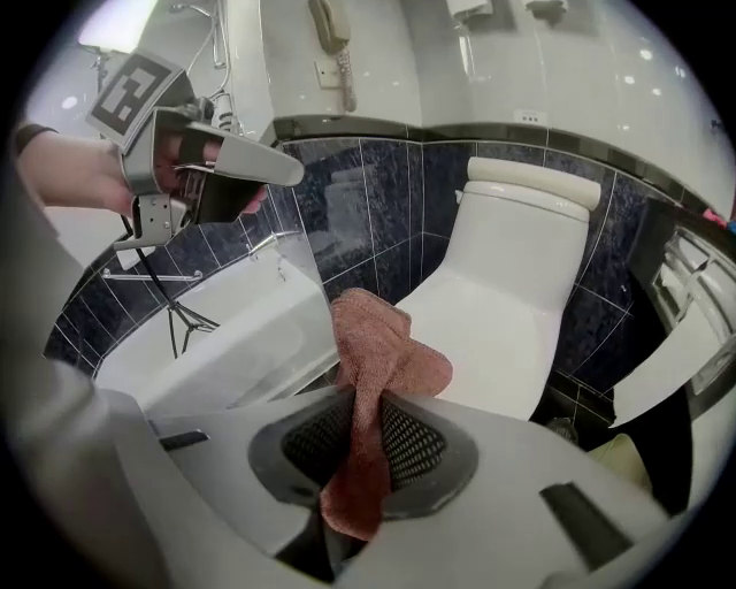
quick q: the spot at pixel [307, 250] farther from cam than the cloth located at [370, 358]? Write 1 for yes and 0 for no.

1

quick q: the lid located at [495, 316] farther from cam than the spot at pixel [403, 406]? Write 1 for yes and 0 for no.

1

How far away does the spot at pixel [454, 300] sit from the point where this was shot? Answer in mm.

The depth is 430mm.

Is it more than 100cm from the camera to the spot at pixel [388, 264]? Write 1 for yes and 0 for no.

0

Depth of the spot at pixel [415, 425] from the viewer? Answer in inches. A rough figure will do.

It's 3in away.

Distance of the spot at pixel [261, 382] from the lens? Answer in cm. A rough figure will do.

About 54cm.

